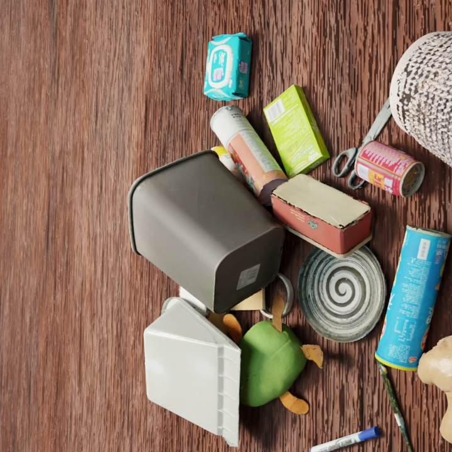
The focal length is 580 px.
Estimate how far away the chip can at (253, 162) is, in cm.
108.5
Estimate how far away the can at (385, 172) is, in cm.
91.1
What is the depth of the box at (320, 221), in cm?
96.3
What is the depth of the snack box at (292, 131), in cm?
105.9
